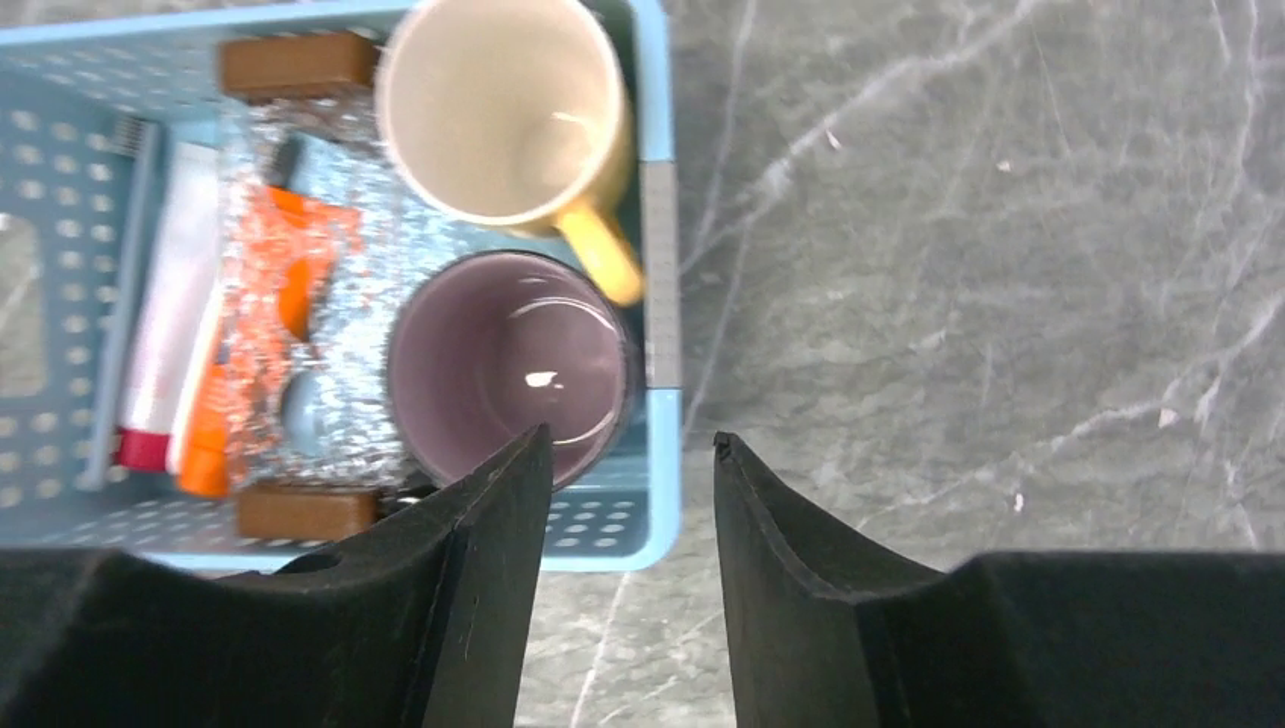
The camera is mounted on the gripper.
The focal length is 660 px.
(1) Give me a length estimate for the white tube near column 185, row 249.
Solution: 15.9 centimeters
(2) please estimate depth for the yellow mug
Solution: 26.4 centimeters
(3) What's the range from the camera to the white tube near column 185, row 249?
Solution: 31.7 centimeters
